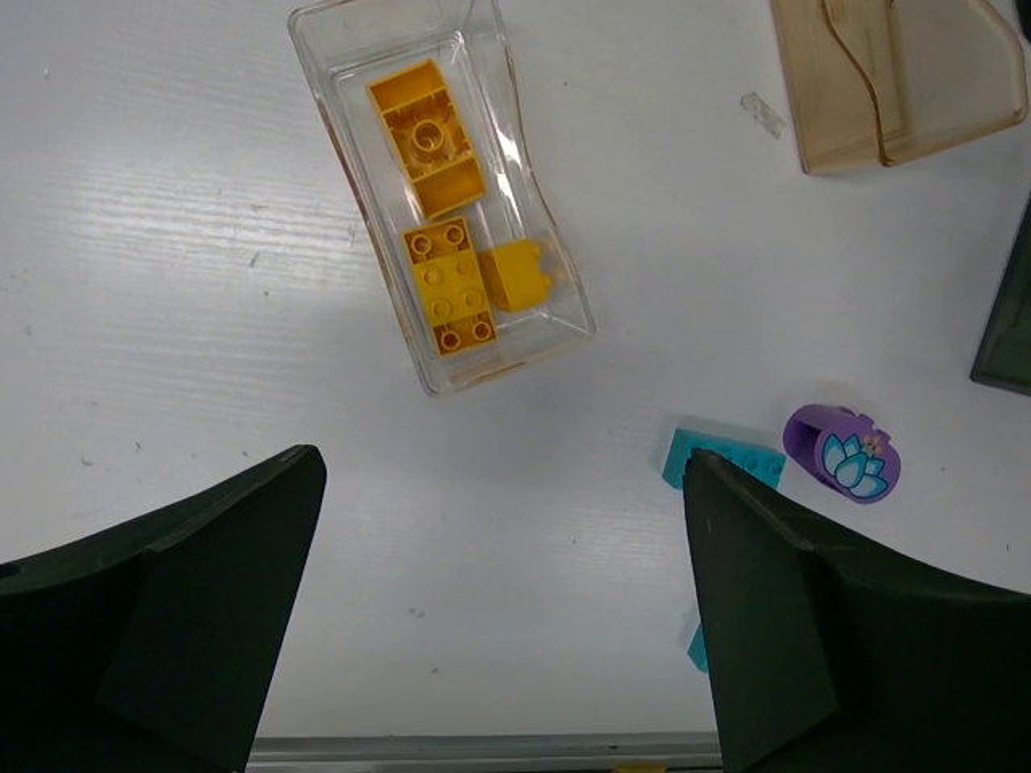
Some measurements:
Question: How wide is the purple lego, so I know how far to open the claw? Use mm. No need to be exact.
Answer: roughly 45 mm

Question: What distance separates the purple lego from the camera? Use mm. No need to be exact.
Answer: 355 mm or so.

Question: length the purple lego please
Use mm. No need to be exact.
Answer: Approximately 70 mm.

